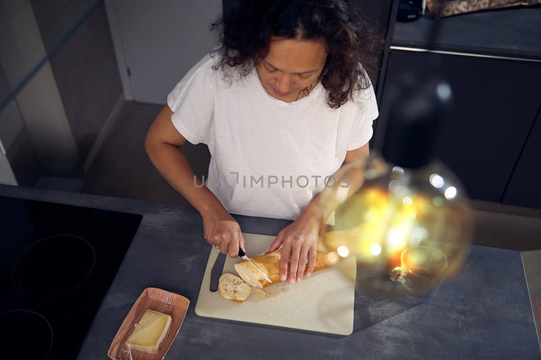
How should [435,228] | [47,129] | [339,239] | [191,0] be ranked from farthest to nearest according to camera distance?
[191,0] > [47,129] > [435,228] > [339,239]

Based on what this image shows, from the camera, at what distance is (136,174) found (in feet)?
8.93

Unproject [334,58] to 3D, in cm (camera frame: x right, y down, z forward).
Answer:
(15, -29, 100)

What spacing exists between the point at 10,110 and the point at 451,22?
2.15 meters

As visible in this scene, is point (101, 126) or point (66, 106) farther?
point (101, 126)

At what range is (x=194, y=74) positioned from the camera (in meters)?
1.13

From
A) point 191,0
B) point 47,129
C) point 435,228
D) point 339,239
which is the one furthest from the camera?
point 191,0

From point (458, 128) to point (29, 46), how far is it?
7.16ft

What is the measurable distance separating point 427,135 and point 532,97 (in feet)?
1.67

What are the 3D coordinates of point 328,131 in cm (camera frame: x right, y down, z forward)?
(17, -14, 121)

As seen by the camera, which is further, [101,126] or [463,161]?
[101,126]

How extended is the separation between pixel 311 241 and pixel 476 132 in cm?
155

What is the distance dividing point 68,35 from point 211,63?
1578 millimetres

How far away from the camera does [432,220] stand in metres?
1.52

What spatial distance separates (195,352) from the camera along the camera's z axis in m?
0.90

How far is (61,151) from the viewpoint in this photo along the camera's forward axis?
2.43 metres

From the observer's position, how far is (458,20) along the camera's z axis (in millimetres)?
2141

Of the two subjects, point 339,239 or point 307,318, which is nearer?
point 307,318

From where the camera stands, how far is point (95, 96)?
2.76 meters

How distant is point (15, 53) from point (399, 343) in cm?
195

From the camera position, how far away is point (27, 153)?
2062mm

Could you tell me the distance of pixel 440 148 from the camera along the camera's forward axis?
2316 millimetres

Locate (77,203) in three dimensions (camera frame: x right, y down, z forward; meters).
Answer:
(-0.56, 0.07, 1.22)
